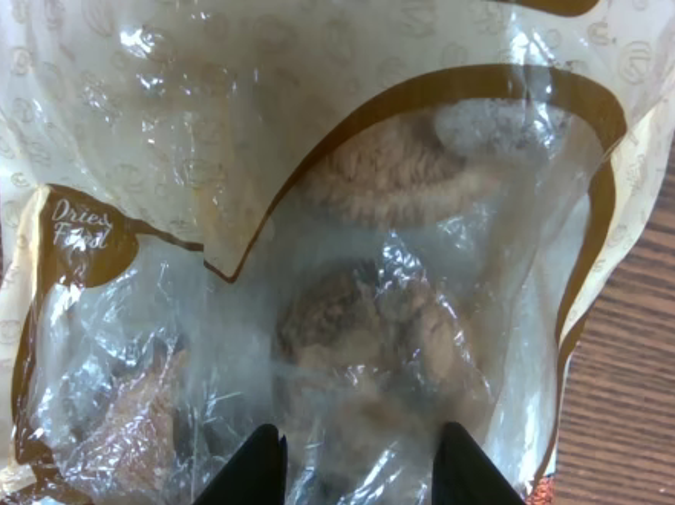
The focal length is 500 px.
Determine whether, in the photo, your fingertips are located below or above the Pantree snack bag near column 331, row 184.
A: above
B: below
B
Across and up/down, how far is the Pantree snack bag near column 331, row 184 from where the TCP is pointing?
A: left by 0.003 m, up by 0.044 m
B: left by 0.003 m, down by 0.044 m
A
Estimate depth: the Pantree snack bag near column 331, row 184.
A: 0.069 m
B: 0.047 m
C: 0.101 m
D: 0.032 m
C
